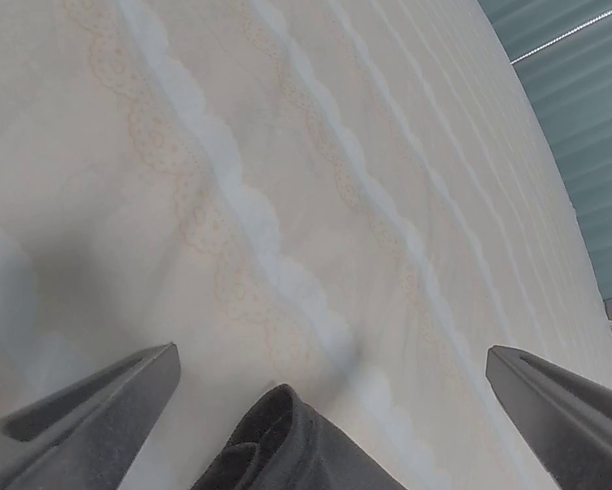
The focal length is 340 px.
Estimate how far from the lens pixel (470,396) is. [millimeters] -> about 196 mm
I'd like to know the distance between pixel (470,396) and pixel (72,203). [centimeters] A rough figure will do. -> about 23 cm
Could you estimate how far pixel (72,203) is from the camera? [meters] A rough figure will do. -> about 0.08 m
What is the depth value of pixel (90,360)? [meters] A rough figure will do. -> about 0.08 m
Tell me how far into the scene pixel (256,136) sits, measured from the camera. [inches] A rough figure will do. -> about 5 in
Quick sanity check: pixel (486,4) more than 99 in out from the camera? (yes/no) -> no
